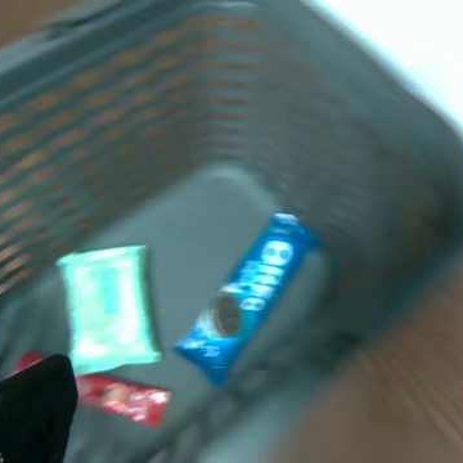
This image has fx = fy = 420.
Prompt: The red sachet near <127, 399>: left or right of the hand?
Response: For the red sachet near <127, 399>, it's left.

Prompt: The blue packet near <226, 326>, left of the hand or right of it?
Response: Hmm, left.

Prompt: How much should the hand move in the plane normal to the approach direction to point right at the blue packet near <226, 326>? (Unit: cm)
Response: Move the gripper 4.8 centimeters to the left and 21.2 centimeters down.

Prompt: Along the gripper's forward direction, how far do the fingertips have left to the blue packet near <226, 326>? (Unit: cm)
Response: About 28.3 centimeters along the axis.

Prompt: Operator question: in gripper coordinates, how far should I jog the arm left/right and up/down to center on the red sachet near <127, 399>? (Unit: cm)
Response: To line the gripper up with the red sachet near <127, 399> in its own frame, it should move 14.5 centimeters to the left and 26.3 centimeters down.

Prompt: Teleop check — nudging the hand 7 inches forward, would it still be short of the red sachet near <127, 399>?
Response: yes

